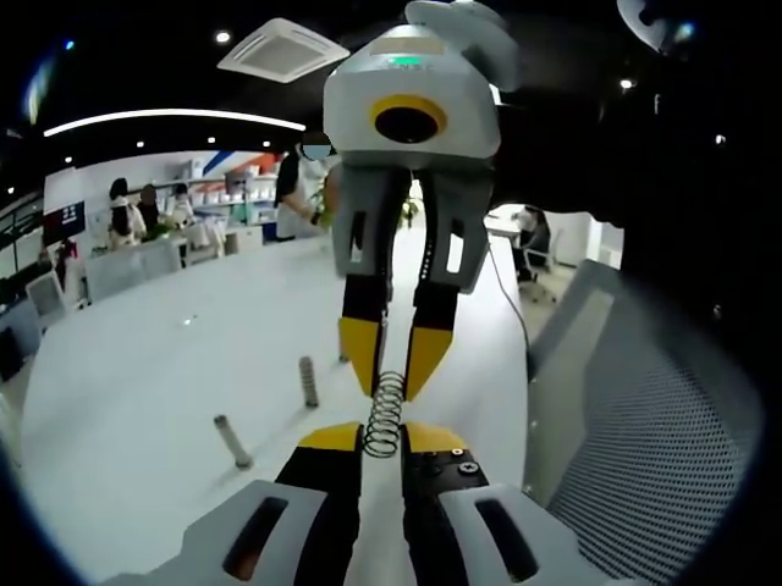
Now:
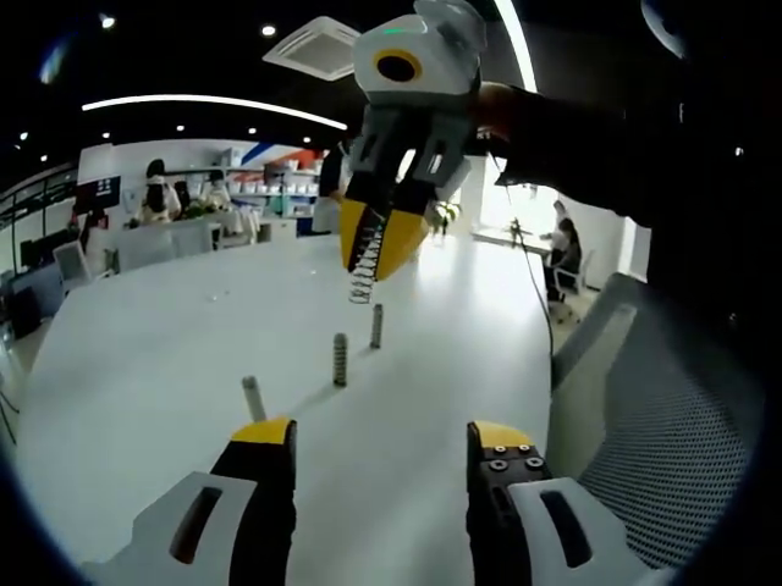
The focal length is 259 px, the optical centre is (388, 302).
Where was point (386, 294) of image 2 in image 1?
hidden
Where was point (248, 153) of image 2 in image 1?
[209, 162]
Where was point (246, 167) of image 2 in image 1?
[207, 178]
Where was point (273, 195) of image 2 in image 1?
[236, 204]
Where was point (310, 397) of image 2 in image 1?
[287, 420]
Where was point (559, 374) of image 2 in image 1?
[534, 364]
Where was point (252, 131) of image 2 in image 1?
[211, 140]
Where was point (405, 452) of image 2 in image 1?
[382, 466]
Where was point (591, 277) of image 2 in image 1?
[562, 254]
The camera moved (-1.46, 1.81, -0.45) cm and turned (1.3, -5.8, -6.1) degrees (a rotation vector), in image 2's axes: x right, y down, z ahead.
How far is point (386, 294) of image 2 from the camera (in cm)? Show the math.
Match in image 1: hidden, so can't triangulate
Estimated depth ~ 54.7 cm
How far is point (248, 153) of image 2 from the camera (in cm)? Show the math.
Match in image 1: (209, 162)
Lens distortion: too large to triangulate
Estimated depth ~ 364.8 cm
